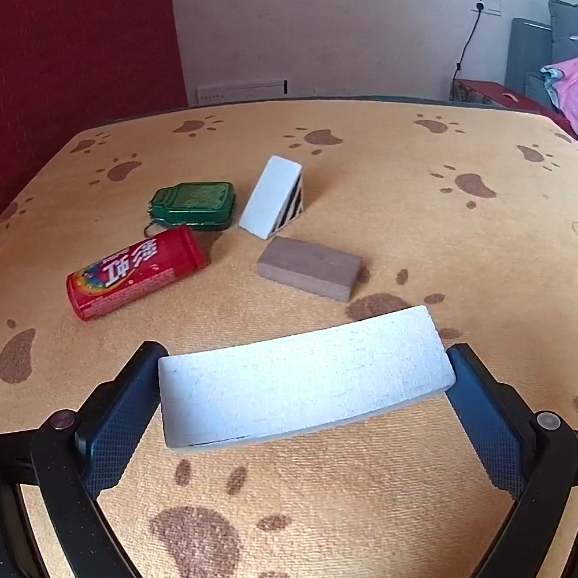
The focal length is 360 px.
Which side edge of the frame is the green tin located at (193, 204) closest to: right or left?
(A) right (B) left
B
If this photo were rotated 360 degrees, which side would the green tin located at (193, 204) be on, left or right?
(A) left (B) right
A
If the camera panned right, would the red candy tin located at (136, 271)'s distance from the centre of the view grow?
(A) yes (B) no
A
